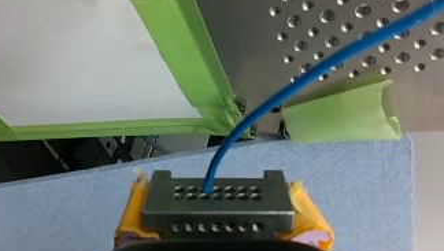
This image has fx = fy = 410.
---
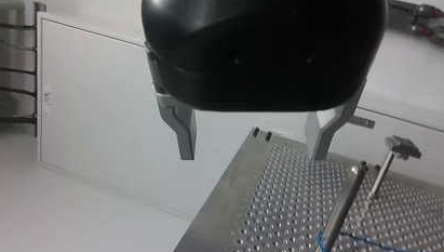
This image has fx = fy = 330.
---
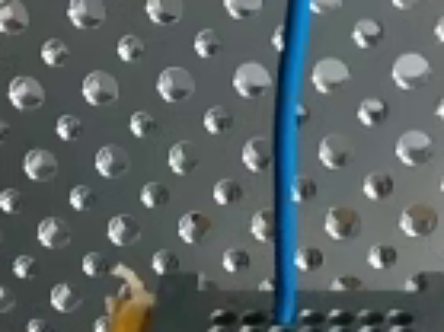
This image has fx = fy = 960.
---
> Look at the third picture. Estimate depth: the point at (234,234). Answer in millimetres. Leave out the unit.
260
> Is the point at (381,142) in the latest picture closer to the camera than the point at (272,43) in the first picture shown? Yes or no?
Yes
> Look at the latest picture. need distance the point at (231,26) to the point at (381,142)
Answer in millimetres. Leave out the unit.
48
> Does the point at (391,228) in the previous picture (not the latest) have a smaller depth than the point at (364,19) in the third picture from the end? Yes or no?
No
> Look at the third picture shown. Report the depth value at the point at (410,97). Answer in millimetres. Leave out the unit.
238
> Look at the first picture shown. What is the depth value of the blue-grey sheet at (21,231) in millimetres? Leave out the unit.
472
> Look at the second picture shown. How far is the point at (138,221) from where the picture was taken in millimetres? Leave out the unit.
1372
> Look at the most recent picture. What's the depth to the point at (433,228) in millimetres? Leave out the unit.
249
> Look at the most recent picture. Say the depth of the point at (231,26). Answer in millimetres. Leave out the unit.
240
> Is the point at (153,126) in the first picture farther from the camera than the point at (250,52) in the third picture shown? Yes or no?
Yes
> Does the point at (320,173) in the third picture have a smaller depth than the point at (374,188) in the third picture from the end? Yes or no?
Yes
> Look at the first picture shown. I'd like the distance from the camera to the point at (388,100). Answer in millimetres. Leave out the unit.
302
